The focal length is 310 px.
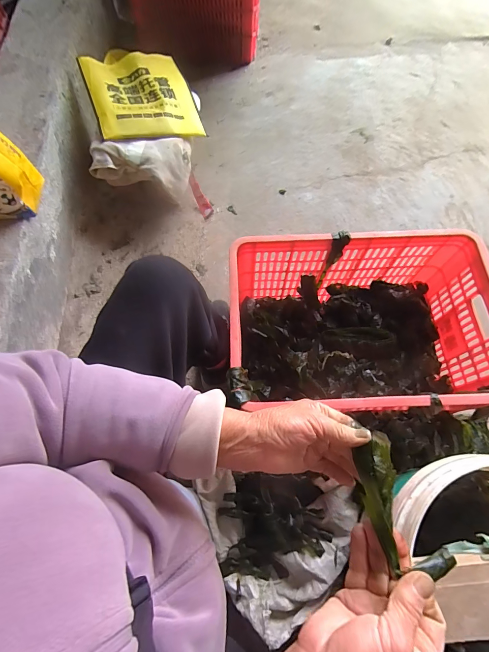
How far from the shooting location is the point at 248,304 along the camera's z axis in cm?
82.6

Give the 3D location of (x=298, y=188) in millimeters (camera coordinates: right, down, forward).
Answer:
(189, -484, 1088)

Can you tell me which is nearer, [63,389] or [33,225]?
[63,389]

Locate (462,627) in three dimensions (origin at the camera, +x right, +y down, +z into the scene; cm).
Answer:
(21.6, 30.0, 31.4)

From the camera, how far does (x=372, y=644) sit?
0.673 feet

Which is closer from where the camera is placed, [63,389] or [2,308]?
[63,389]

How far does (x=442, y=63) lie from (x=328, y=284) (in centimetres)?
143.4

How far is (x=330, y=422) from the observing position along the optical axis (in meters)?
0.297

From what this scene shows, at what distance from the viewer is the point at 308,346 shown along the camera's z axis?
0.755 metres

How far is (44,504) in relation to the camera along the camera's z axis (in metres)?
0.188

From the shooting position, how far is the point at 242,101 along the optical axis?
4.172 ft

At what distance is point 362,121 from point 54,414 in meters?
1.443

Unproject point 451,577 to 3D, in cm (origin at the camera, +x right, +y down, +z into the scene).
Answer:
(21.7, 26.5, 33.2)

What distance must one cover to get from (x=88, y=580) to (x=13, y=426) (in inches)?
4.72

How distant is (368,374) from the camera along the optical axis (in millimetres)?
708

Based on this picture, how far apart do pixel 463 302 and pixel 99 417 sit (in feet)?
2.432

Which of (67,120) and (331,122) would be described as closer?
(67,120)

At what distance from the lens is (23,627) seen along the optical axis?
14.0 cm

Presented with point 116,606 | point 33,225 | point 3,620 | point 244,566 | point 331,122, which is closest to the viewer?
point 3,620

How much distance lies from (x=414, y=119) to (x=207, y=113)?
0.819 meters

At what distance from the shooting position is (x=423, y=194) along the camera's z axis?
1.069 m

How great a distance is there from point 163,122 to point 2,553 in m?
1.056

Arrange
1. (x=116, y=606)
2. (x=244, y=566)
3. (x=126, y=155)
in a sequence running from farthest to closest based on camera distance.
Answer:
(x=126, y=155), (x=244, y=566), (x=116, y=606)
